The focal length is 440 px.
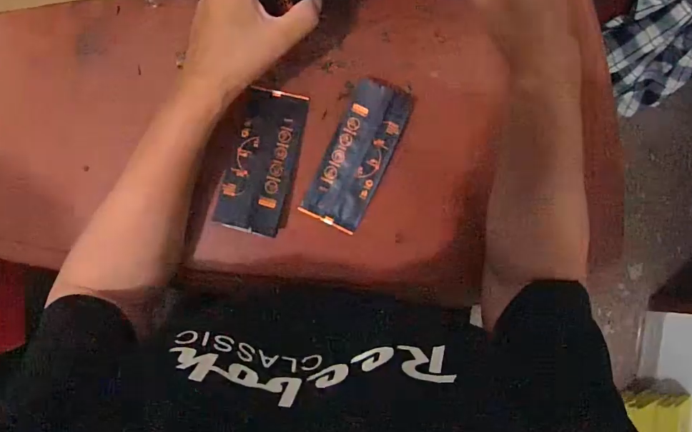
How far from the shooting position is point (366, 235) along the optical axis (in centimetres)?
40.1

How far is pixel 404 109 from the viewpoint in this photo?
1.307ft

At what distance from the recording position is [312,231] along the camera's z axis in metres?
0.395

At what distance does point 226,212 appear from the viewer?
366 mm

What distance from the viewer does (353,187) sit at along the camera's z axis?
15.50 inches

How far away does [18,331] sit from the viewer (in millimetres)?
398

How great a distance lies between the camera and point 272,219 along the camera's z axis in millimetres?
373

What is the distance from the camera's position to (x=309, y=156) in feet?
1.291

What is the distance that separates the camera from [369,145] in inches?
15.32

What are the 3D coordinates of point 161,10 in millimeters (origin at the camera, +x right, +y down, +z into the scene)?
(-182, -208, 381)
